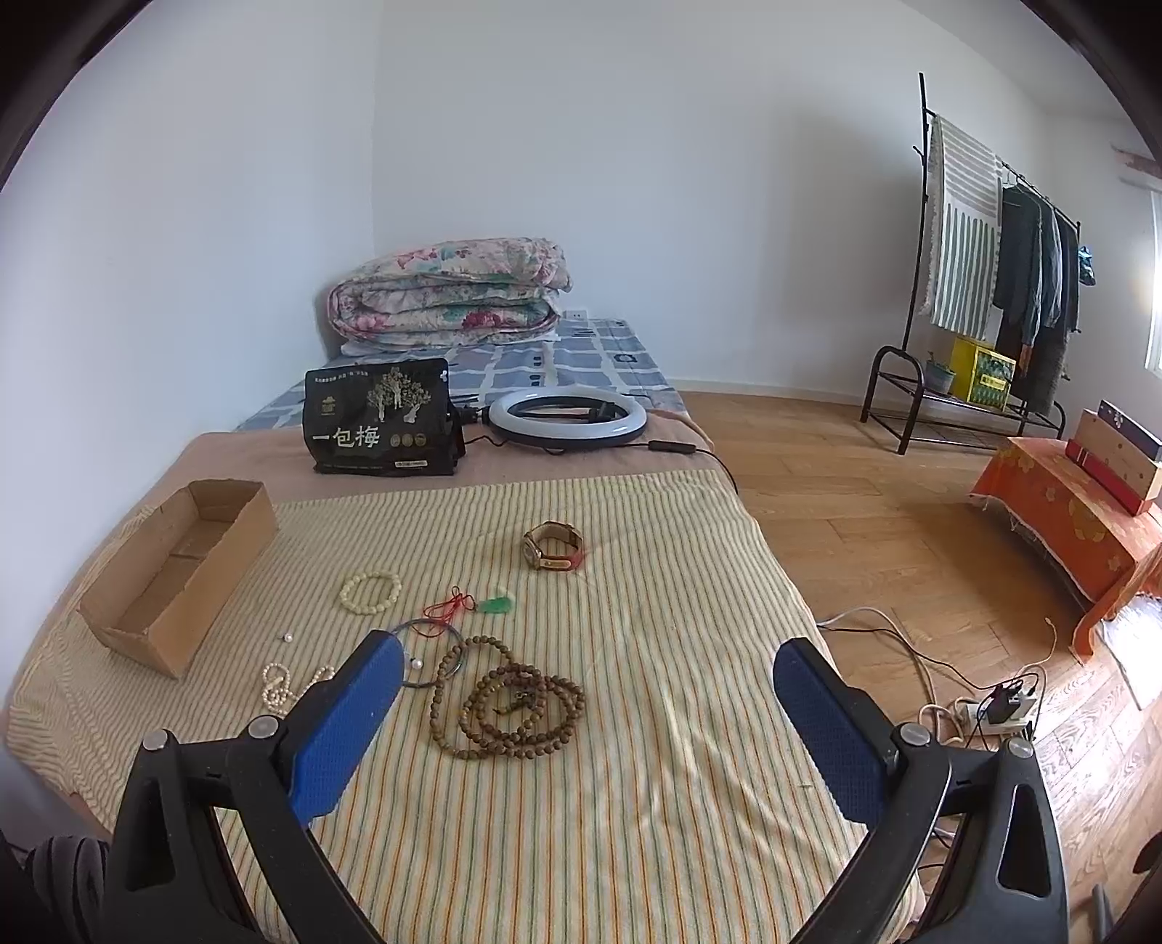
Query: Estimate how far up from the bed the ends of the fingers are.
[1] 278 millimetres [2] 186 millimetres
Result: 2
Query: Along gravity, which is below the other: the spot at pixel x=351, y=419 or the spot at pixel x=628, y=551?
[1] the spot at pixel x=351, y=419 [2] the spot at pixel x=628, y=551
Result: 2
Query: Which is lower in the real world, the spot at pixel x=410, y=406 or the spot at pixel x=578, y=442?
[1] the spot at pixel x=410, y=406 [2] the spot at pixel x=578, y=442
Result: 2
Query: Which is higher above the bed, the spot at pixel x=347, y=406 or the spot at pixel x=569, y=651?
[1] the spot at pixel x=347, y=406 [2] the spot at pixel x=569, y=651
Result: 1
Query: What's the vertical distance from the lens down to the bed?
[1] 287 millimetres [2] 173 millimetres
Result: 1
